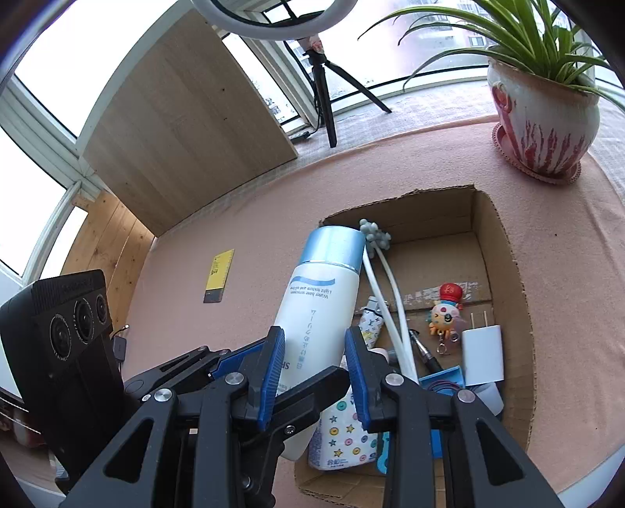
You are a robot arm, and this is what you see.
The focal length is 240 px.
Depth check: which is nearer the camera, the point at x=347, y=379 or the point at x=283, y=462? Reply in plain English. Answer: The point at x=347, y=379, I think.
Q: distance between the point at x=283, y=462 and the point at x=347, y=379? Reply in plain English. Answer: The distance is about 194 mm.
Compute the depth of the point at x=307, y=126 in camera coordinates. Reply in plain English. Answer: It's roughly 487 mm from the lens.
Please determine whether the point at x=125, y=186 is closer to the camera than the point at x=368, y=469. Answer: No.
If I'm looking through this camera, how far away is the point at x=277, y=244? Reply in plain English. Answer: It's 350 mm away.
Estimate how far from the lens the point at x=290, y=337 is. Reply in plain English. Answer: Depth: 114 mm.
